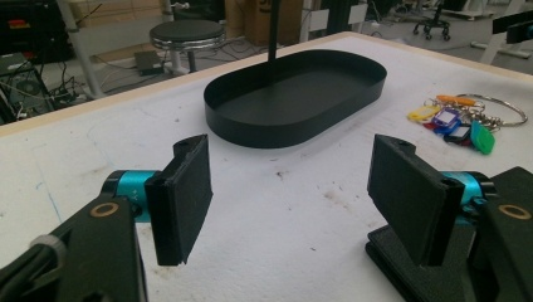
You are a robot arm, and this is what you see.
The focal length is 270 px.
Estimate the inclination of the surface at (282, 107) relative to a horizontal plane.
Approx. 1 deg.
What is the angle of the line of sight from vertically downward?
Approx. 53 deg.
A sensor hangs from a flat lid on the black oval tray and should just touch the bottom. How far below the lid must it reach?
Approx. 3.0 cm.
